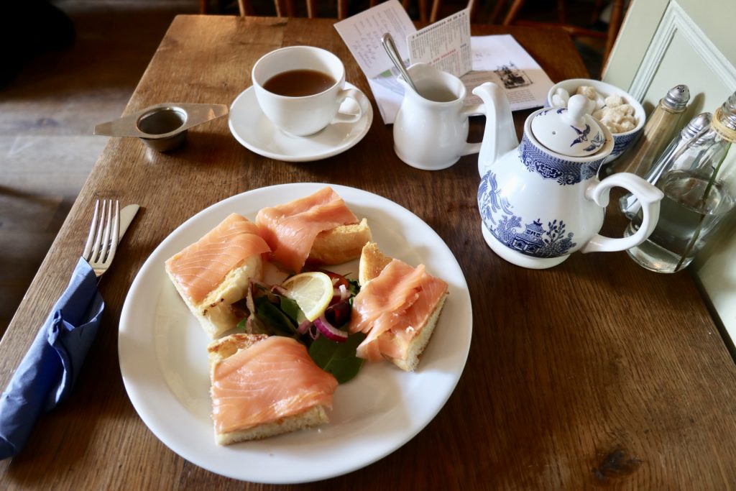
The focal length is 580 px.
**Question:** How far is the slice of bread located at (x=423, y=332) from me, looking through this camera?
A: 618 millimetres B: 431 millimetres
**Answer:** B

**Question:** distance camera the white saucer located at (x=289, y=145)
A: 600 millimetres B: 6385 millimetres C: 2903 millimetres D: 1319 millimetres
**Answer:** A

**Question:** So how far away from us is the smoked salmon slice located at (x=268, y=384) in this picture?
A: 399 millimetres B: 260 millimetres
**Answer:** A

